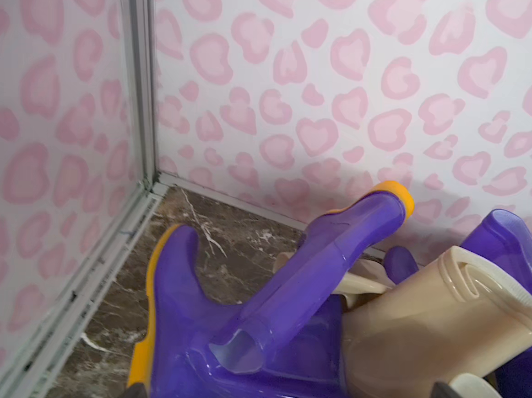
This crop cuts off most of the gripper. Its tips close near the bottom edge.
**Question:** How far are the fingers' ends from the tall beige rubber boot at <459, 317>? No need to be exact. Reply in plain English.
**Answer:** Straight-line range from the fingertips to the tall beige rubber boot at <459, 317>: 31 cm.

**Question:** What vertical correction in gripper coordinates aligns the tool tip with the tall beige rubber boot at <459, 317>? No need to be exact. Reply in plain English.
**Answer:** The gripper's vertical error to the tall beige rubber boot at <459, 317>, expressed in its own frame, is 15 cm down.

